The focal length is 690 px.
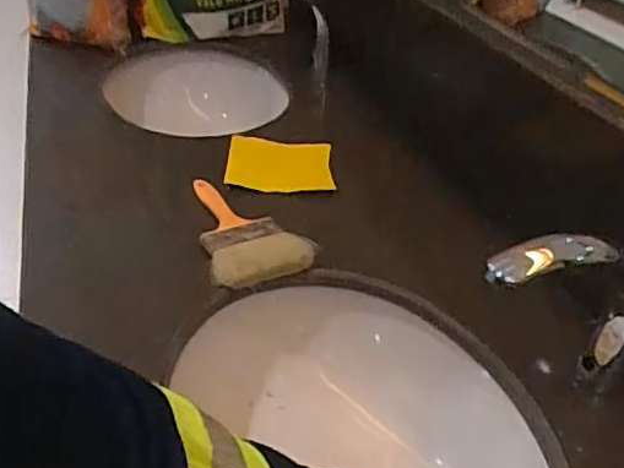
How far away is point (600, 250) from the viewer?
0.572m

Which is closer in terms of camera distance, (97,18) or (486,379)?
(486,379)

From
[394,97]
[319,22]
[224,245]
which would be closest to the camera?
[224,245]

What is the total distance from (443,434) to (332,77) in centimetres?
94.0

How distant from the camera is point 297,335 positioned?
0.813 metres

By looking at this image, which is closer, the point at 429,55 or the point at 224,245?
the point at 224,245

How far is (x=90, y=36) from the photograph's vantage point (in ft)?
4.211

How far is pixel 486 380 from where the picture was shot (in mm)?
810

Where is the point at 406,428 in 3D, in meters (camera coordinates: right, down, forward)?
(0.109, 0.227, 0.820)

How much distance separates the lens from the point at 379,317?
0.817 m

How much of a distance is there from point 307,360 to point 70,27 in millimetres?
834

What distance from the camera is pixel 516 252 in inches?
22.45

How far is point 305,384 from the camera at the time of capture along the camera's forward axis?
81.6cm

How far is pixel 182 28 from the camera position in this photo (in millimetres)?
1367

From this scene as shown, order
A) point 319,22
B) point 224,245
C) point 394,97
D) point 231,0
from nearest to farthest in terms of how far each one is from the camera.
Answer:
point 224,245
point 319,22
point 231,0
point 394,97

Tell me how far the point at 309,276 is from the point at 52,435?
58.0 centimetres

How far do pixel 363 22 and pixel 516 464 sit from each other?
0.947m

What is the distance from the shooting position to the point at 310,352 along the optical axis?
0.816 m

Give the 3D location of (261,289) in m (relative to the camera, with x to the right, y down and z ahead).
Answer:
(-0.058, 0.064, 0.789)

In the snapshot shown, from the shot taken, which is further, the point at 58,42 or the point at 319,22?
the point at 58,42

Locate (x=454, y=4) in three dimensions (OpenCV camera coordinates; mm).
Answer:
(272, -444, 1369)

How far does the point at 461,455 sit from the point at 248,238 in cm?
34.8

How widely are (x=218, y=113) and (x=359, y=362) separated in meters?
0.733
